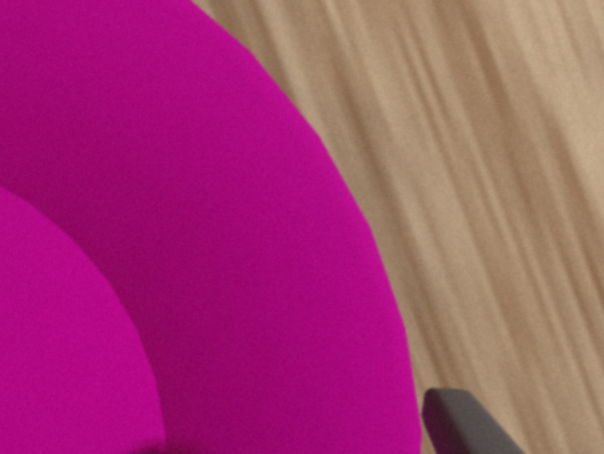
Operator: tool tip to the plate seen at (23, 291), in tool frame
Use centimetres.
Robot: left by 2.0; up by 0.1; forward by 3.1
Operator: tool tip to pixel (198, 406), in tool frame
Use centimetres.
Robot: right by 1.1; down by 1.7; forward by 2.2
